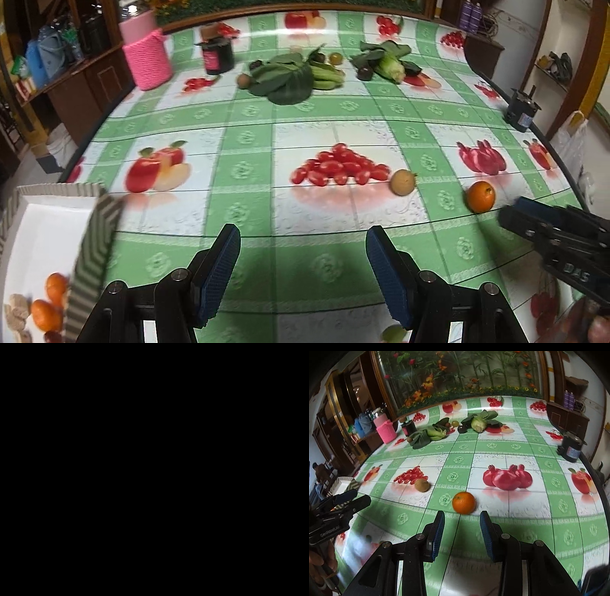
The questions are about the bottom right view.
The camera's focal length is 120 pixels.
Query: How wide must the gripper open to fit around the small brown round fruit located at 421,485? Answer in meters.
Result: 0.029 meters
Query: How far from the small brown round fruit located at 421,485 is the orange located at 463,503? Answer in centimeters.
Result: 8.8 centimeters
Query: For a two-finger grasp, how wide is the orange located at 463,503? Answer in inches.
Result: 1.3 inches
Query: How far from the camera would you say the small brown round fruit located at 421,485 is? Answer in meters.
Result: 0.191 meters
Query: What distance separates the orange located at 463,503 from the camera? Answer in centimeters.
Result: 14.4 centimeters
